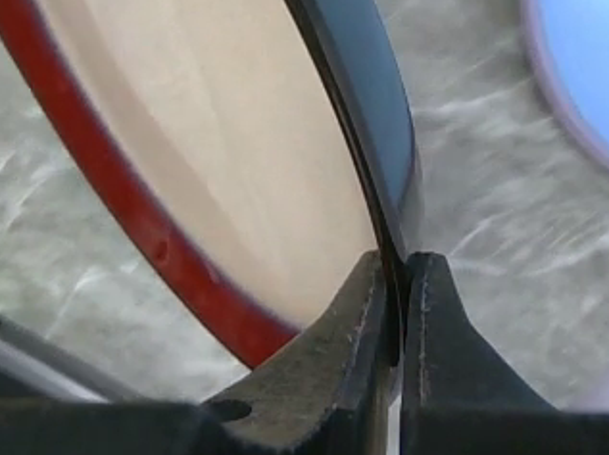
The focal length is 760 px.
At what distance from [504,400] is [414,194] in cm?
7.7

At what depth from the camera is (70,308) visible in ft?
1.081

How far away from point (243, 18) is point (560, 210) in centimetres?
20.8

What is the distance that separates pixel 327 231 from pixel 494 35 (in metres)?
0.153

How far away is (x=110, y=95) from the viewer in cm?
23.5

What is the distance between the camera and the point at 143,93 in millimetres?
222

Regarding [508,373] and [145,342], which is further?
[145,342]

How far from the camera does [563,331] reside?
35.1cm

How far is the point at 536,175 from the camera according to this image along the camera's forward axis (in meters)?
0.317

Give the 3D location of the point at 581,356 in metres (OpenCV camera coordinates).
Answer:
(0.135, 0.063, 0.358)

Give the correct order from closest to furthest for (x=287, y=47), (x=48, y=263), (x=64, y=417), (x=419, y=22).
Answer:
(x=64, y=417), (x=287, y=47), (x=419, y=22), (x=48, y=263)

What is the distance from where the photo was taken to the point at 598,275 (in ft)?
1.116

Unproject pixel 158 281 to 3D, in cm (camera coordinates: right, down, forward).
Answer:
(-5.9, 2.2, 32.7)

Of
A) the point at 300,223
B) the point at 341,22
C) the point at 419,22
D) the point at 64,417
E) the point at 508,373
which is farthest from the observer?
the point at 419,22

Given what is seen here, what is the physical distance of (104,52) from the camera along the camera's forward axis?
0.735ft

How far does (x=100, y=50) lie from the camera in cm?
22.5

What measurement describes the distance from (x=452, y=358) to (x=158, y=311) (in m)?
0.255

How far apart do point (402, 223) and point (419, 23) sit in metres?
0.178

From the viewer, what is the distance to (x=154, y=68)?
20.9 cm

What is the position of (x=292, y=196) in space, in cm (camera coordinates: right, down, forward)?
(-0.2, -0.8, 18.7)

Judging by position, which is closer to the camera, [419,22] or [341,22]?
[341,22]

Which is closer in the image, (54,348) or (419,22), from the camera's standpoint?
(419,22)

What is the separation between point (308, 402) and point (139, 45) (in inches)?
5.93
